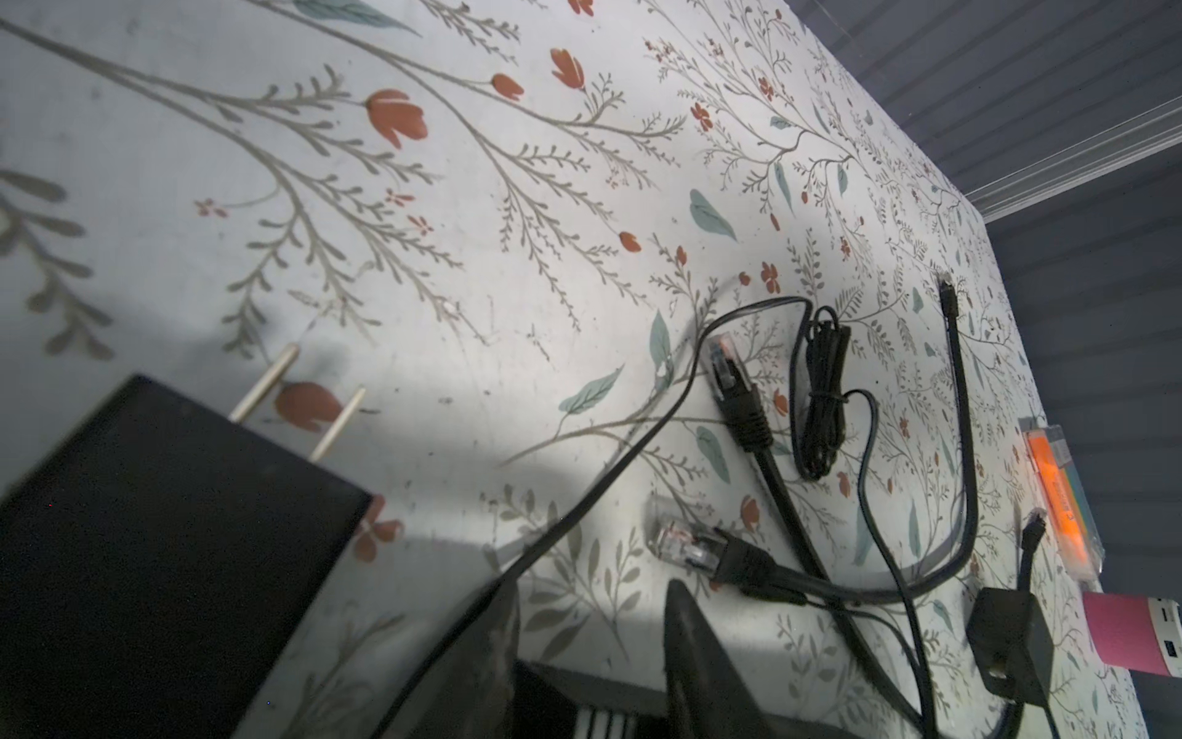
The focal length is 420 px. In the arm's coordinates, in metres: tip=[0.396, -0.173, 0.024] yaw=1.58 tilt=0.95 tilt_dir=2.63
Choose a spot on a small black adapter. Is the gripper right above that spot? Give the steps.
Small black adapter: at (1010, 633)
Going straight down, the gripper lands at: (555, 600)
Error right in the image ≈ 0.287 m
Error up in the image ≈ -0.042 m
Image right, in the arm's axes = (cos(yaw), sin(yaw)) = (cos(1.58), sin(1.58)) = (-0.009, 1.000)
Image up, in the arm's axes = (-sin(yaw), cos(yaw)) = (-1.000, -0.009)
Move = error right × image right + error up × image up = 0.287 × (-0.009, 1.000) + (-0.042) × (-1.000, -0.009) = (0.039, 0.287) m
Goal = tip + move = (0.396, -0.173) + (0.039, 0.287) = (0.435, 0.114) m
Length of the move = √(0.039² + 0.287²) = 0.290 m
Lined up (within 0.02 m)? 0.290 ≥ 0.02, so no
